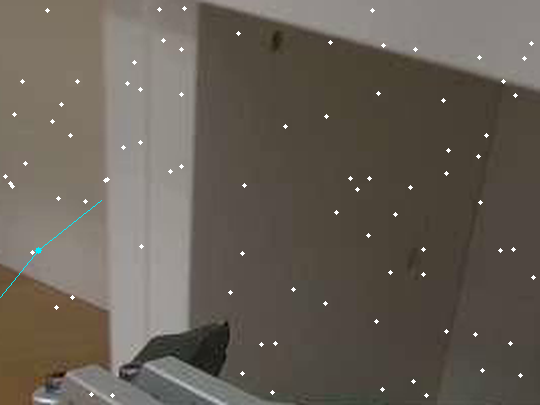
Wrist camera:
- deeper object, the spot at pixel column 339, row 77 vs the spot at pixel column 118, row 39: the spot at pixel column 339, row 77
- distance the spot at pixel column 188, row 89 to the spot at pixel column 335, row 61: 0.109 metres
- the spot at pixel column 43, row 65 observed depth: 0.950 metres
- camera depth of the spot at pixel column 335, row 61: 0.351 metres
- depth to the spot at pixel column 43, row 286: 1.117 metres
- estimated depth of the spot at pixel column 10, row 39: 0.959 metres
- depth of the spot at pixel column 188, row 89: 0.260 metres
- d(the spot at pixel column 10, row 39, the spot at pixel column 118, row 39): 0.751 metres
